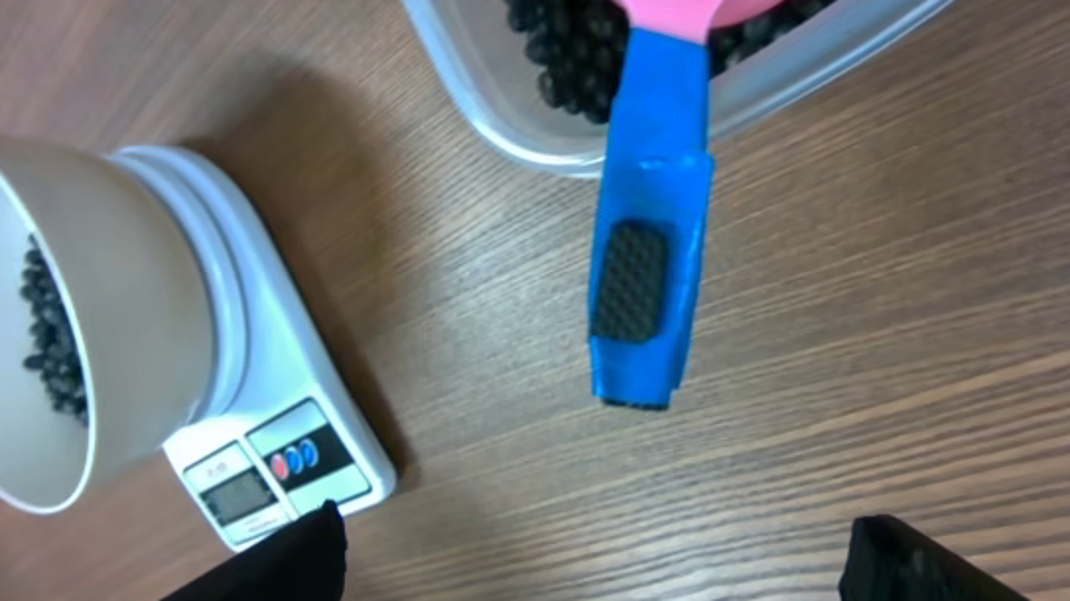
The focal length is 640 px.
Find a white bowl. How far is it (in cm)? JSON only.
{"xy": [62, 196], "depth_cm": 24.1}
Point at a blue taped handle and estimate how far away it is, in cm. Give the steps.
Pixel: (661, 166)
Edges: (598, 212), (704, 225)
Size in pixels = sqrt((704 - 598)^2 + (225 - 212)^2) = 107 px
Physical size ≈ 2.4 cm
Distance from the camera = focal length * physical size / size in pixels = 640 * 2.4 / 107 = 14.4 cm
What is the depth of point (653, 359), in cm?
14.0
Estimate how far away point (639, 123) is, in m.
0.139
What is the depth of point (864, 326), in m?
0.210
